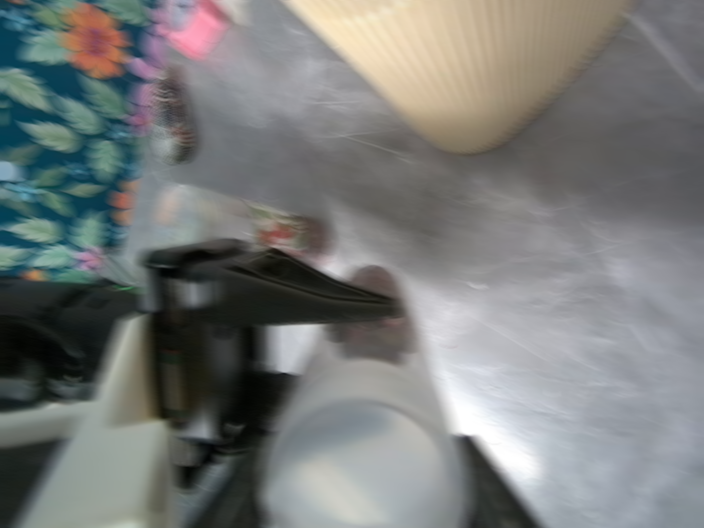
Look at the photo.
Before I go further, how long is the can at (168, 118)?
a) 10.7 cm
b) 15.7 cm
b
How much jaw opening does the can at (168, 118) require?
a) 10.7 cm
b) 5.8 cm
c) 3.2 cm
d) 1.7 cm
b
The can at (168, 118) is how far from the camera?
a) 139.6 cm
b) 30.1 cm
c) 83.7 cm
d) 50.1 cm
d
